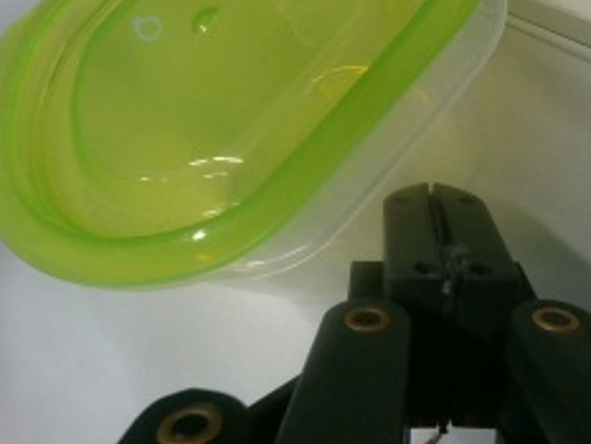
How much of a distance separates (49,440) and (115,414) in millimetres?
22

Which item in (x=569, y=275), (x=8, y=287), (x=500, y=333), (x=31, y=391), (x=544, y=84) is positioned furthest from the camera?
(x=8, y=287)

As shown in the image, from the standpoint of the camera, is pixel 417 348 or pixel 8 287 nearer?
pixel 417 348

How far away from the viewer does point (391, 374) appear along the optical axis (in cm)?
6.1

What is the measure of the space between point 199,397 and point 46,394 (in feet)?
0.408

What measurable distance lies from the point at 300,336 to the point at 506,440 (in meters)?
0.068

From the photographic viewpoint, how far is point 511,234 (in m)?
0.119

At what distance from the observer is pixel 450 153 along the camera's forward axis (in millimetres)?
136

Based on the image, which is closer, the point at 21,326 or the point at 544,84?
the point at 544,84

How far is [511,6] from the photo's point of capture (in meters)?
0.137

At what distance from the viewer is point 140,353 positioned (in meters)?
0.159

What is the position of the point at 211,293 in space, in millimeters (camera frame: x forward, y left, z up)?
(156, 22, -19)

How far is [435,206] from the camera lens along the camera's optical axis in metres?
0.096

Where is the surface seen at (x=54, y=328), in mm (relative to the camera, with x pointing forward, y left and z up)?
(180, 72, -32)

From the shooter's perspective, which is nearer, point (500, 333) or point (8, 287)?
point (500, 333)

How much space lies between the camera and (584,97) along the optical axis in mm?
123

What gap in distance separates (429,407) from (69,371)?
123mm

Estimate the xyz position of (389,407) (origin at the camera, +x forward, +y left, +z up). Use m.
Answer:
(0.056, -0.010, -0.019)

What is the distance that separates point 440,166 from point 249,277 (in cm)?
5.8

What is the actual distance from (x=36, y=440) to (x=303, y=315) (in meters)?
0.085

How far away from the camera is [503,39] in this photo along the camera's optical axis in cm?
14.2

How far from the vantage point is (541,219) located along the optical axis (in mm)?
116

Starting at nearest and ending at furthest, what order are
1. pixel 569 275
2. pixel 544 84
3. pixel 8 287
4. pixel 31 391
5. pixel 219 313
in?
pixel 569 275, pixel 544 84, pixel 219 313, pixel 31 391, pixel 8 287
